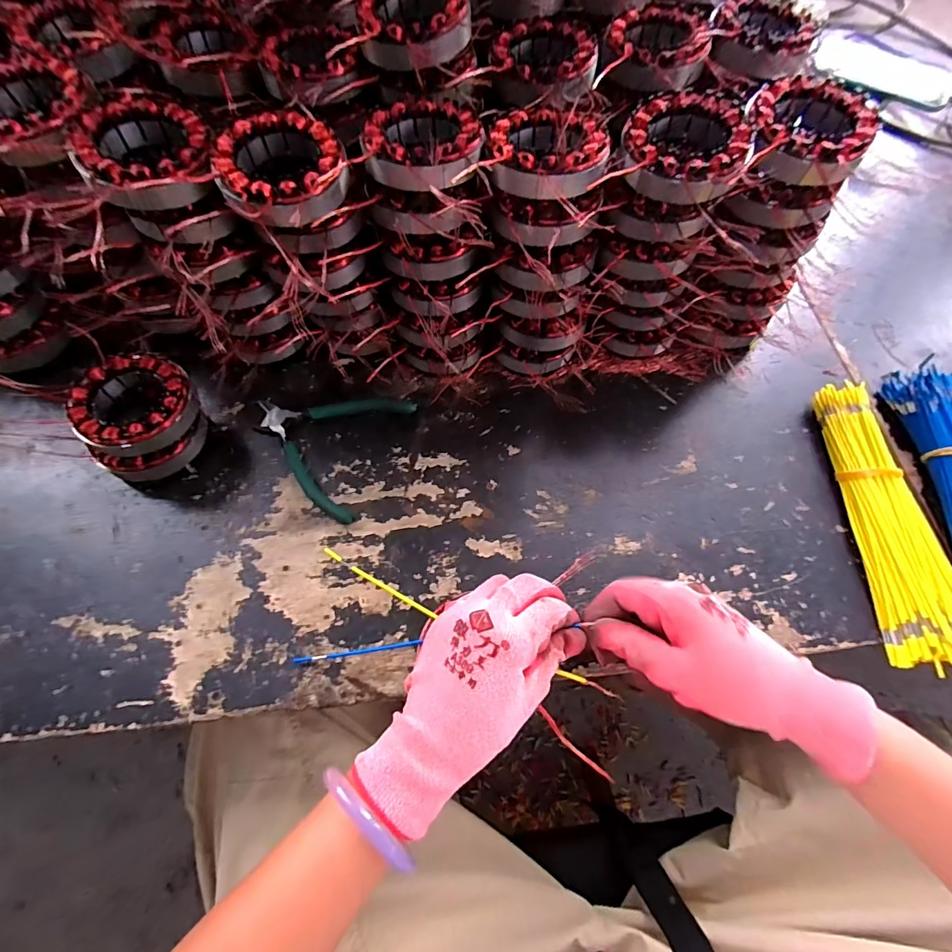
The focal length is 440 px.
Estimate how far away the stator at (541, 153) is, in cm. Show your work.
Edge pixels: (487, 151), (610, 151)
Actual size parallel to the image plane ~ 8.8 cm
Size in pixels = 610 - 487 = 123 px
Depth = focal length * actual size / size in pixels = 440 * 8.8 / 123 = 31.5 cm
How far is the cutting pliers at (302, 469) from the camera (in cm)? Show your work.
Edge pixels: (261, 407), (417, 407)
Actual size parallel to the image plane ~ 14.4 cm
Size in pixels = 417 - 261 = 156 px
Depth = focal length * actual size / size in pixels = 440 * 14.4 / 156 = 40.6 cm
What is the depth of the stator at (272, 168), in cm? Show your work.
Edge pixels: (212, 166), (348, 166)
Actual size parallel to the image plane ~ 9.5 cm
Size in pixels = 348 - 212 = 136 px
Depth = focal length * actual size / size in pixels = 440 * 9.5 / 136 = 30.7 cm
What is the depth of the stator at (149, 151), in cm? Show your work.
Edge pixels: (68, 148), (211, 148)
Actual size parallel to the image plane ~ 9.8 cm
Size in pixels = 211 - 68 = 143 px
Depth = focal length * actual size / size in pixels = 440 * 9.8 / 143 = 30.2 cm
